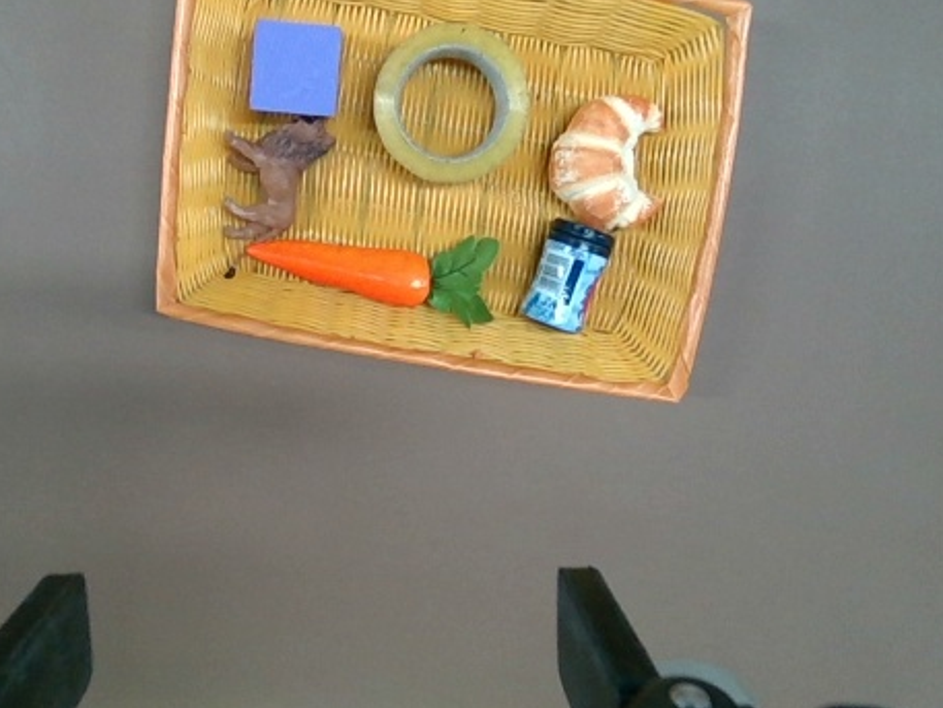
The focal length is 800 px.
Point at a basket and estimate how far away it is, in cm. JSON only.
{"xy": [591, 36], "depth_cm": 59.1}
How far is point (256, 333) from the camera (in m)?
0.580
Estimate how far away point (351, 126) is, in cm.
61.8
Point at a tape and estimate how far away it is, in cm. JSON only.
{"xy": [467, 42], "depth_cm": 56.5}
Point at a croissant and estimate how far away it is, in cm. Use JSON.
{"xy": [591, 164], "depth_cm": 57.5}
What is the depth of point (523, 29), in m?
0.600
